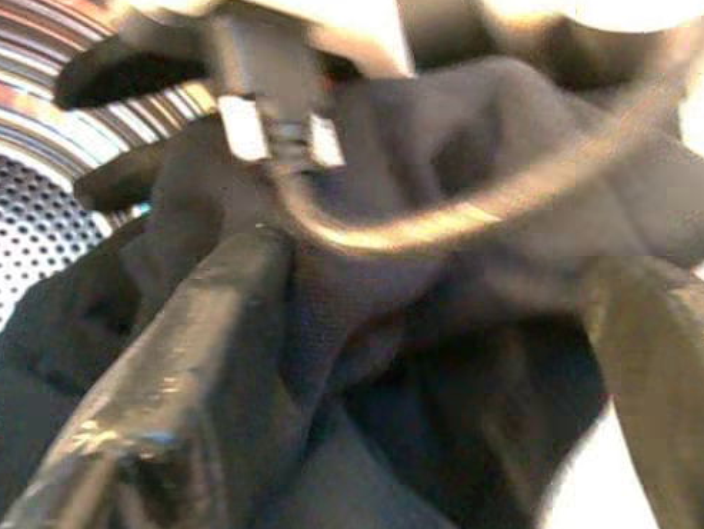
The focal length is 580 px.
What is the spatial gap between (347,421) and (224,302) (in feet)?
0.13

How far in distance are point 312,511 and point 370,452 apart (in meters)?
0.01

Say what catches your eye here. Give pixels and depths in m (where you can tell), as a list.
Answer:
- dark garment (407,320): 0.104 m
- thin cable (506,198)

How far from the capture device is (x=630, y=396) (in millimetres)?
79

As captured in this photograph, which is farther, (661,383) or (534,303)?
(534,303)

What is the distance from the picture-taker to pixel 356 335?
0.10 metres

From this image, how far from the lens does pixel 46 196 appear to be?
0.56m

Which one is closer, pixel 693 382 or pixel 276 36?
pixel 693 382

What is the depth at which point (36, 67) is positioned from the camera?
21.11 inches

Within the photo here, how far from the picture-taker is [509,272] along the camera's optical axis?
0.323 feet

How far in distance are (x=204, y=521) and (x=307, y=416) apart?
0.03 m

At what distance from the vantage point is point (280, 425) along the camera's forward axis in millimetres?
84

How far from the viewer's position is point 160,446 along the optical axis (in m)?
0.06

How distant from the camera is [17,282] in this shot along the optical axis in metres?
0.54

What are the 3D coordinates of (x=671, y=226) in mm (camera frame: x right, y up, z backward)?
(55, 6, -95)

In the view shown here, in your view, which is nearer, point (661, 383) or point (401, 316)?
point (661, 383)

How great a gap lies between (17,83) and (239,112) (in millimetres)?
542

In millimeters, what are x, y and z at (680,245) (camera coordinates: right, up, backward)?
(56, 3, -95)
